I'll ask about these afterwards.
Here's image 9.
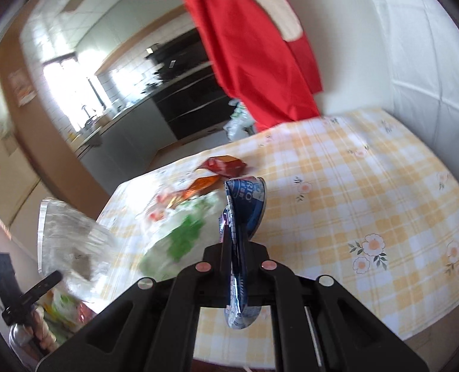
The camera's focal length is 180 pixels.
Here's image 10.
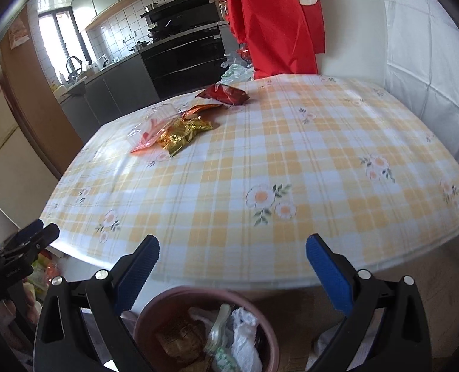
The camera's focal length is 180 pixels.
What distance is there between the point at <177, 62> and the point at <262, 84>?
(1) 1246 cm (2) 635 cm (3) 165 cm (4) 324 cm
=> 3
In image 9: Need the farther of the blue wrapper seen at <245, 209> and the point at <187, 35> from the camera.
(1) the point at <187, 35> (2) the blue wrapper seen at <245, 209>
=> 1
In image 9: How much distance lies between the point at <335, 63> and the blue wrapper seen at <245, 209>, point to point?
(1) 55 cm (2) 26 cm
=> 1
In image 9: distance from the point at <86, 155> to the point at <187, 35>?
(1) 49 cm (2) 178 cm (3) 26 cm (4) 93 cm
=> 2
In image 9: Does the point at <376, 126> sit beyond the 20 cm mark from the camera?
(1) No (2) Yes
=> 2
